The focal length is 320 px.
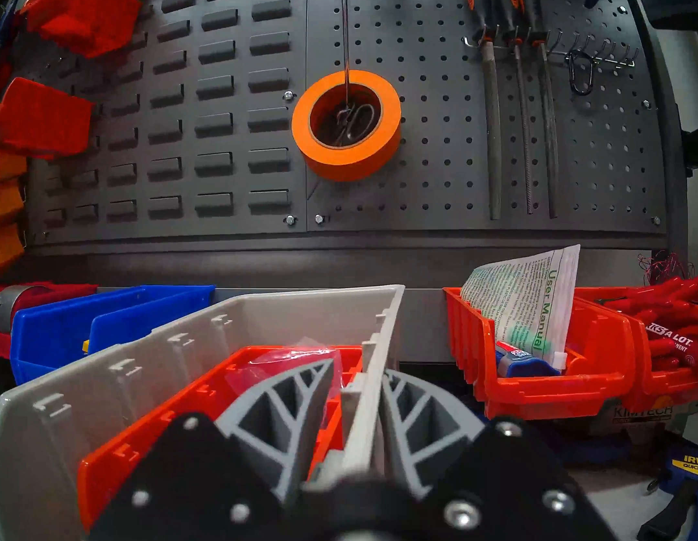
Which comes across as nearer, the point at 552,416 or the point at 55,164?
the point at 552,416

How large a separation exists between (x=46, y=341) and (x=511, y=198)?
0.493 meters

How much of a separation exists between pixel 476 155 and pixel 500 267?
14.1 cm

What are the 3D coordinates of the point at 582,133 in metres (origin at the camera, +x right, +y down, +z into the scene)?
(0.277, -0.164, 0.336)

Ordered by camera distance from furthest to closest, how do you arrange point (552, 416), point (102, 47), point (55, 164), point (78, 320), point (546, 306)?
point (55, 164), point (102, 47), point (78, 320), point (546, 306), point (552, 416)

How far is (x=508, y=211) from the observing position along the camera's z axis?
0.350 metres

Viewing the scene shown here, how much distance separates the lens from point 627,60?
32.0 cm

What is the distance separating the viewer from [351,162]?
307 millimetres

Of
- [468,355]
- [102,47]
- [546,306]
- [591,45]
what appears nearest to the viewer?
[546,306]

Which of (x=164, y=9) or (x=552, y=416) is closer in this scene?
(x=552, y=416)

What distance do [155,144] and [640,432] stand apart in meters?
0.658

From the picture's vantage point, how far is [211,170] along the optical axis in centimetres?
39.1

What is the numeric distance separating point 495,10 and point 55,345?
58.0 cm

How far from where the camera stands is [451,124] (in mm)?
355

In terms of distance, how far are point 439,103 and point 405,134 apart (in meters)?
0.054

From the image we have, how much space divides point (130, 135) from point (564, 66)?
0.572m

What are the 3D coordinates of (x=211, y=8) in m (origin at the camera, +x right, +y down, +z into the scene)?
(-0.189, -0.362, 0.377)

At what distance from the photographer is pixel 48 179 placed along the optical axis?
42.2 centimetres

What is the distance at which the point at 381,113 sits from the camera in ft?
1.025

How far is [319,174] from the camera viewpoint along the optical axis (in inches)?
13.50

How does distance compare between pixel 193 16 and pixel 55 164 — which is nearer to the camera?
pixel 193 16

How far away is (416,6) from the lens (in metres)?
0.350

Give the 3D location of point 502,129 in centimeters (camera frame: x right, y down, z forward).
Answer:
(17.6, -16.3, 34.5)
